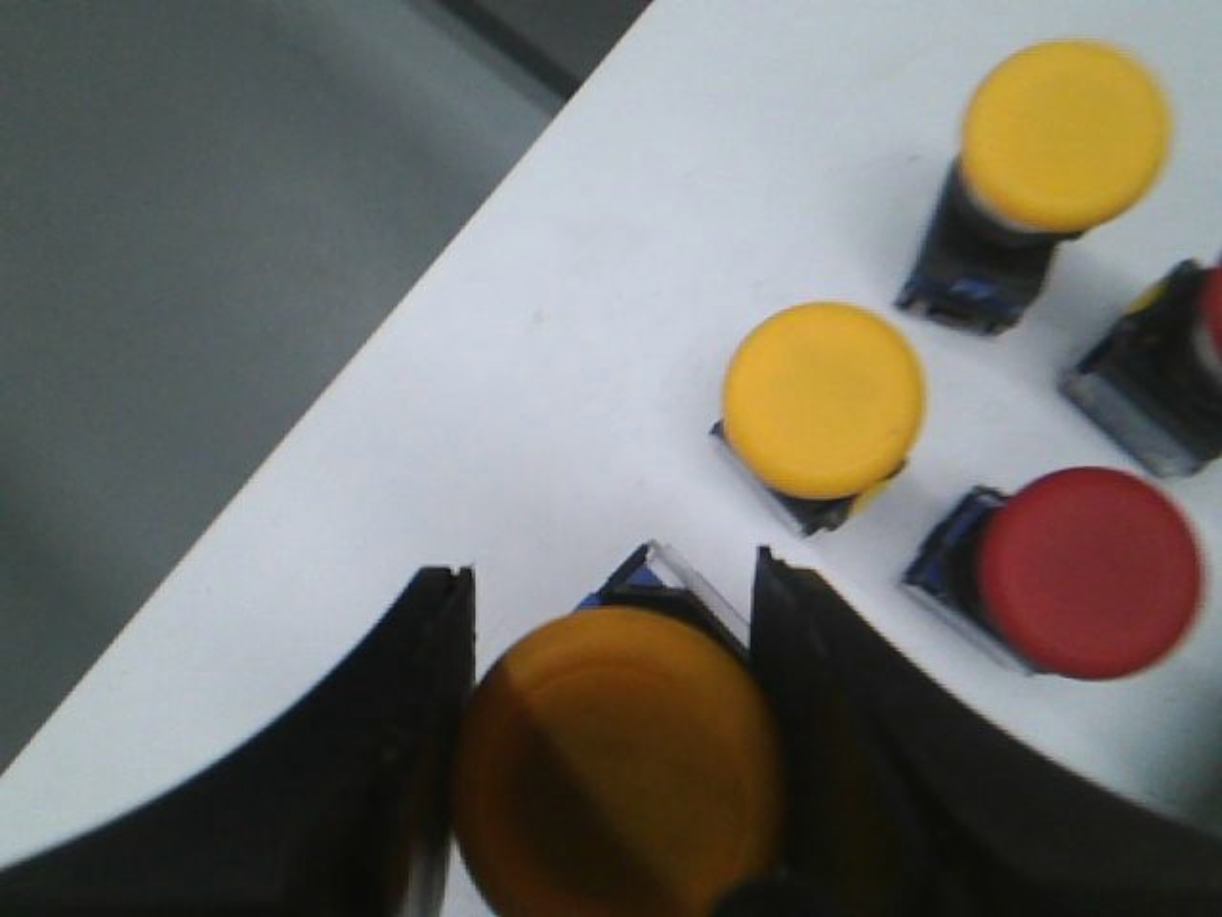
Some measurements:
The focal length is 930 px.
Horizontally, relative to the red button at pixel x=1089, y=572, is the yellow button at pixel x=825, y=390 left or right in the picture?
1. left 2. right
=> 1
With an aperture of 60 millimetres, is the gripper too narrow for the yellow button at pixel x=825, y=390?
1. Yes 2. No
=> 2
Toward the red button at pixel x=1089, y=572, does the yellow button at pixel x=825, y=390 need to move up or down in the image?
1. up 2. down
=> 2
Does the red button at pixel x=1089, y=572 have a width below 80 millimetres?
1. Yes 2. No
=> 1
